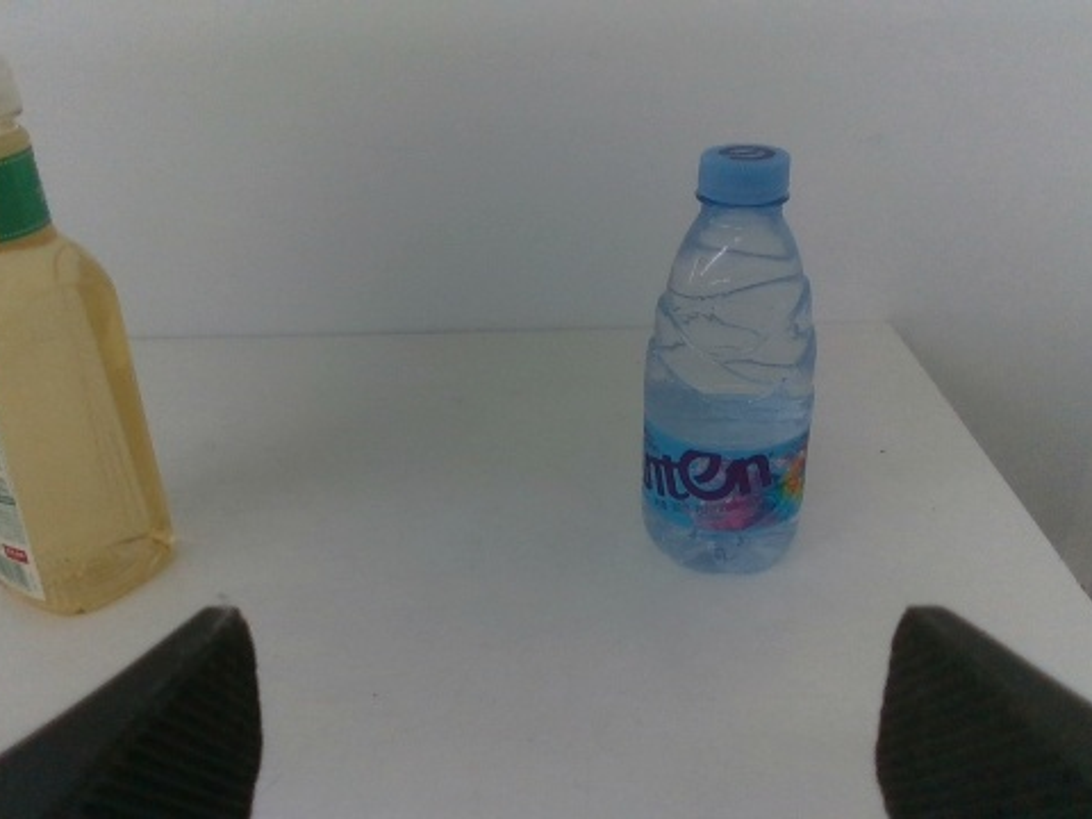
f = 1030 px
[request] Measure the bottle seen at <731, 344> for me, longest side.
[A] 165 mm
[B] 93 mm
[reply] [A] 165 mm
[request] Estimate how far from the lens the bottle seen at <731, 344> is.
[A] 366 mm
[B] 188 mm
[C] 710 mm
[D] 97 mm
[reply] [A] 366 mm
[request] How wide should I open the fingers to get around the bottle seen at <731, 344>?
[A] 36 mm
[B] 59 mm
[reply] [B] 59 mm
